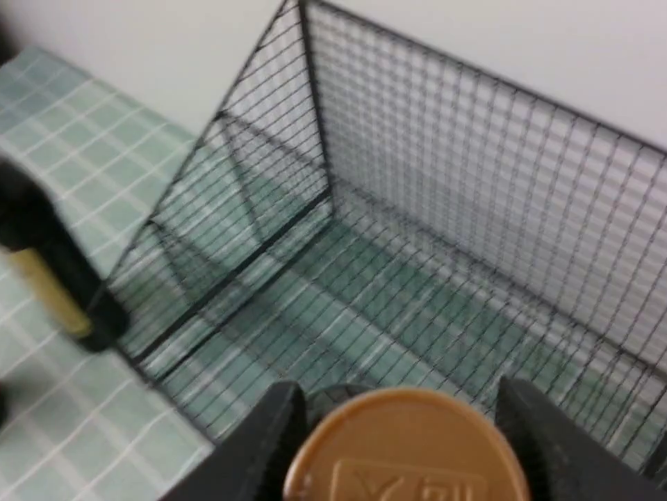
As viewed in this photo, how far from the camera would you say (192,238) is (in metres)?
0.64

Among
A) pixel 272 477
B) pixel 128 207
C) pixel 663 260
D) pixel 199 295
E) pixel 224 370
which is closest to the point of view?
pixel 272 477

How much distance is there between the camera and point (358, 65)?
48.4cm

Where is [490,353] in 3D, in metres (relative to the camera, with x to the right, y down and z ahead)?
(0.136, 0.089, 0.537)

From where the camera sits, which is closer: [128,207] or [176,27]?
[176,27]

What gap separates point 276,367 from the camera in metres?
0.55

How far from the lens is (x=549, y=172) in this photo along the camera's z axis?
1.378 feet

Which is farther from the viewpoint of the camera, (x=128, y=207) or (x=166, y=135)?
(x=166, y=135)

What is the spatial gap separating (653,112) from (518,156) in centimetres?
10.2

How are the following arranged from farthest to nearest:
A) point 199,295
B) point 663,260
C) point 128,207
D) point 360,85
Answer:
point 128,207
point 199,295
point 360,85
point 663,260

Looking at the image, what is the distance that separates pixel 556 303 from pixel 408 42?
0.24 metres

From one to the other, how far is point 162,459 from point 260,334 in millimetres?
130

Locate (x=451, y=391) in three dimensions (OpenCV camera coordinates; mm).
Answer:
(99, 117, 519)

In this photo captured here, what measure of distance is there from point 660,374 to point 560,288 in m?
0.10

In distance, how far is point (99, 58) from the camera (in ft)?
2.56

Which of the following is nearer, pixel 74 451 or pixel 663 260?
pixel 663 260

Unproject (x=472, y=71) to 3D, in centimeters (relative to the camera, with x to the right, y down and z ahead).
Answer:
(9.0, -11.6, 40.7)

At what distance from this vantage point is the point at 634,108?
346 millimetres

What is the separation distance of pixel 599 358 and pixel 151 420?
0.38 metres

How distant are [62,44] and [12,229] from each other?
48.6 centimetres

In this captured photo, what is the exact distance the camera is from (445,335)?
0.55 m

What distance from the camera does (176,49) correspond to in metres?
0.63

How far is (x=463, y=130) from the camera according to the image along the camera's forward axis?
17.63 inches
